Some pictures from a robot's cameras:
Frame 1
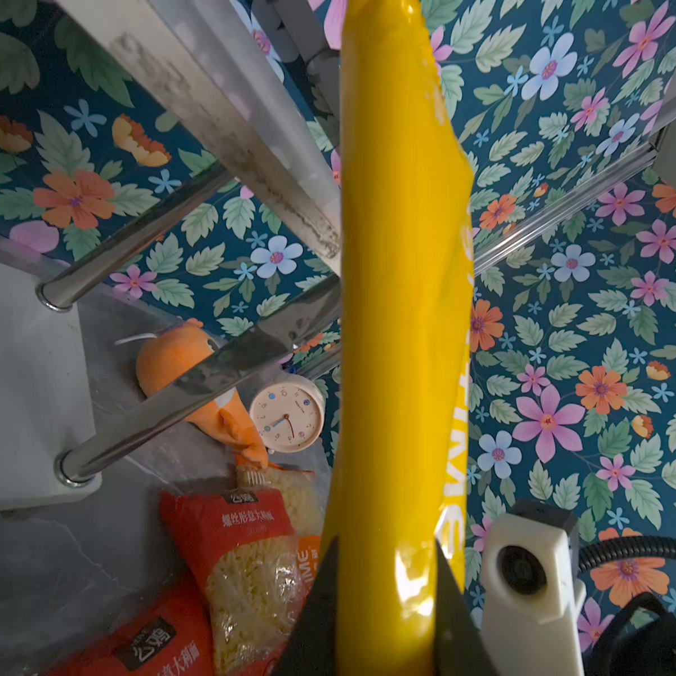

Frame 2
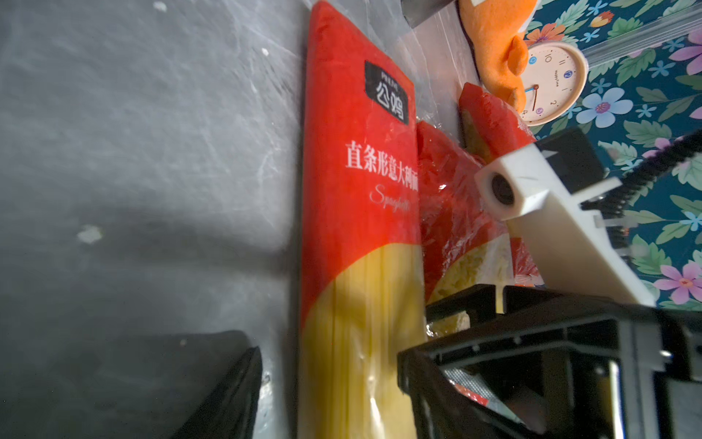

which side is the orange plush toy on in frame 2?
right
